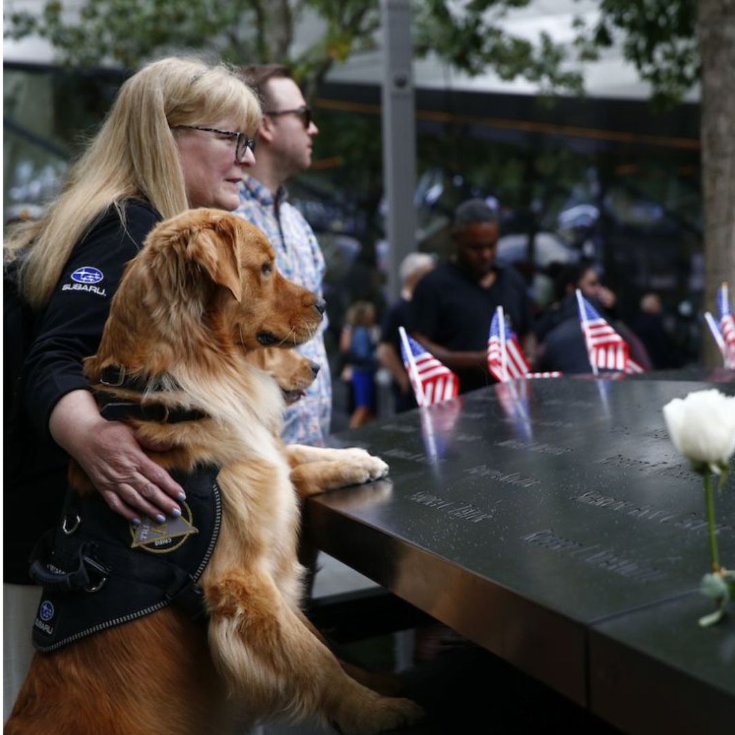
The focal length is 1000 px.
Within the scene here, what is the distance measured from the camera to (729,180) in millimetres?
7938

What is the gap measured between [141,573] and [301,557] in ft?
2.49

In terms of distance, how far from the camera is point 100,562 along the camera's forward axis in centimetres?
227

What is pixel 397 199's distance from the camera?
9.64m

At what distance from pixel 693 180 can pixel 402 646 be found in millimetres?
16850

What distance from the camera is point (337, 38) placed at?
11641 mm

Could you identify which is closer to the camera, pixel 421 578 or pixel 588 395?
pixel 421 578

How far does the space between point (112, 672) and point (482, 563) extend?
3.06ft

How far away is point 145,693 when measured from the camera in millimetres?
2271

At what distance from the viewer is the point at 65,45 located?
50.0ft

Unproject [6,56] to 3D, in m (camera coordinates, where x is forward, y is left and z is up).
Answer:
(16.39, 5.90, 5.08)

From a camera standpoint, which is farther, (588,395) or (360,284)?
(360,284)

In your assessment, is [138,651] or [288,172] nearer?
[138,651]

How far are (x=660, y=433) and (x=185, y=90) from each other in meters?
1.64

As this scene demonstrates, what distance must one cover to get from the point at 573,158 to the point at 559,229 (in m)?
1.34

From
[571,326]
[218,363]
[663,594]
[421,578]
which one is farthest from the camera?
[571,326]

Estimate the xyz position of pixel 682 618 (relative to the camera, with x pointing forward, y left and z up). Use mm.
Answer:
(1489, -469, -374)

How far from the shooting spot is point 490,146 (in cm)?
1795

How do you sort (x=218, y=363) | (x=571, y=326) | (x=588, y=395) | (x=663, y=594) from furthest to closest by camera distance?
(x=571, y=326), (x=588, y=395), (x=218, y=363), (x=663, y=594)

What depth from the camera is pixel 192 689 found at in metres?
2.38

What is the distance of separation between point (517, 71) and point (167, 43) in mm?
5294

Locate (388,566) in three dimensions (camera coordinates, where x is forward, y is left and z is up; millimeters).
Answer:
(2234, -46, -444)

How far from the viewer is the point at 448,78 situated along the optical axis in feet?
54.7
